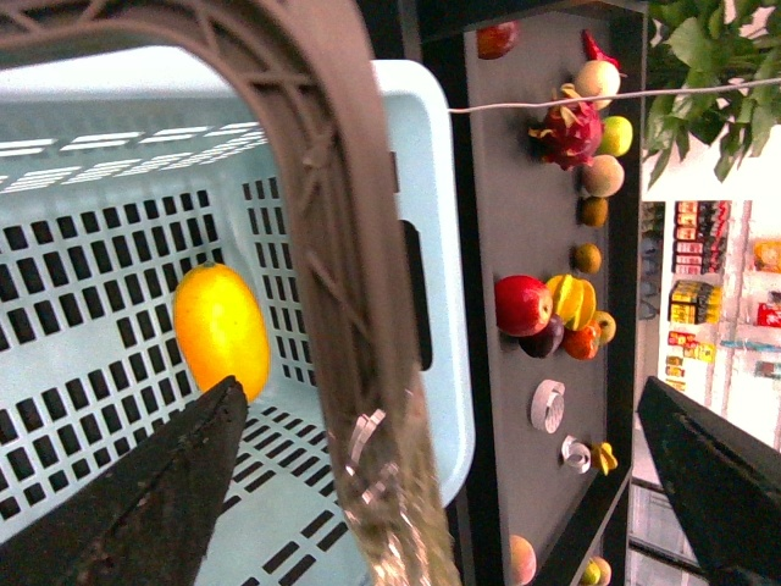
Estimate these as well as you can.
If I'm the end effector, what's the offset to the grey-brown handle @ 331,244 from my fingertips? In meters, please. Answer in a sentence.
Move 0.019 m left, 0.038 m up and 0.014 m back.
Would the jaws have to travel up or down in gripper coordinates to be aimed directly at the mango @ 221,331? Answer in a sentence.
In the gripper frame, the vertical direction toward the mango @ 221,331 is down.
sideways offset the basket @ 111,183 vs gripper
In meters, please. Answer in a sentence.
It's 0.195 m left.
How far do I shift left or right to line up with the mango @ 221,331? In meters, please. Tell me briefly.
For the mango @ 221,331: 0.124 m left.
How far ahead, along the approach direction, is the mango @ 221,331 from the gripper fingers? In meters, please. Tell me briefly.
Roughly 0.195 m.
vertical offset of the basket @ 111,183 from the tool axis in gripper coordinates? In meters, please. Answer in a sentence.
The up/down move of the end effector in its own frame that lines it up with the basket @ 111,183 is 0.027 m down.
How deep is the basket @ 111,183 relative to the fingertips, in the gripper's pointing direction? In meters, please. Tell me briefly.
0.237 m from the fingertips.
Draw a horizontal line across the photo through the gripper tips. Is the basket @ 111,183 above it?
Yes.
